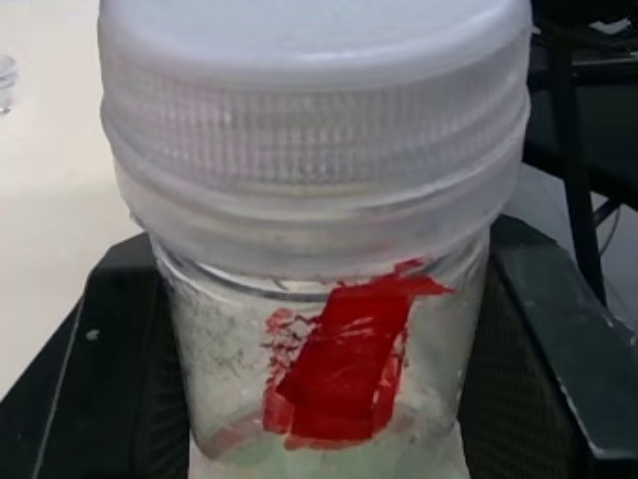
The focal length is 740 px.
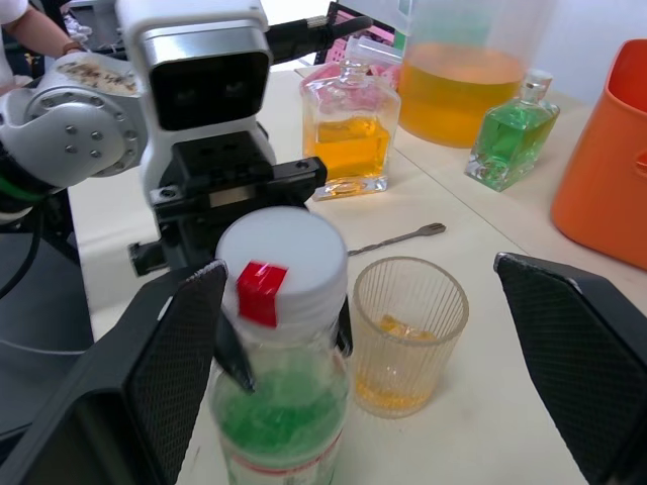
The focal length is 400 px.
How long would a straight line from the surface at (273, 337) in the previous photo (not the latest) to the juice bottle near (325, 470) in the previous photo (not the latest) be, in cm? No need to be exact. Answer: about 2 cm
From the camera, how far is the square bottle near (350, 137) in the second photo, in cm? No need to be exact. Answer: about 41 cm
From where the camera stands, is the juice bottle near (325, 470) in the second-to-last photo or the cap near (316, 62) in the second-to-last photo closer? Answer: the cap
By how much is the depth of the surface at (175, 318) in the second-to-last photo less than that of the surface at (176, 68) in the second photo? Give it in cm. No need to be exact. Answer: 5 cm
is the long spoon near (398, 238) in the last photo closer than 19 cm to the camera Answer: no
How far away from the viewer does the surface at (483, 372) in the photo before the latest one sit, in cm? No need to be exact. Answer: about 7 cm
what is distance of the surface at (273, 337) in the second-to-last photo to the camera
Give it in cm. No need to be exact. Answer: about 7 cm
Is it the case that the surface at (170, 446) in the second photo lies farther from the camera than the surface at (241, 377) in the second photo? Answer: no
